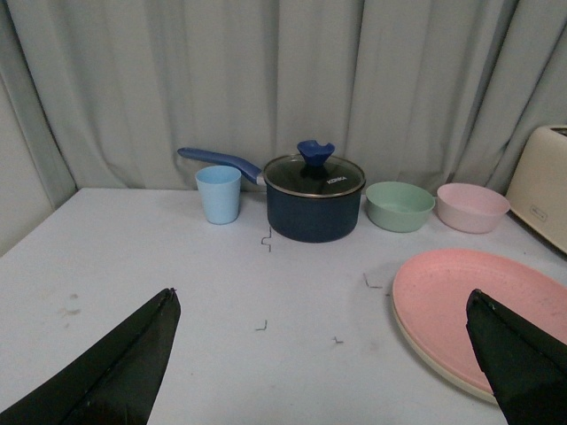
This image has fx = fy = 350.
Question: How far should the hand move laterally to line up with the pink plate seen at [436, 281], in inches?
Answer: 7.8 in to the right

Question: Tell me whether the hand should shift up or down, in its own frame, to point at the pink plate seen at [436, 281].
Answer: down

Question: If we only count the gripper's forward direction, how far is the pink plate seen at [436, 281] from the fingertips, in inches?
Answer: 11.5 in

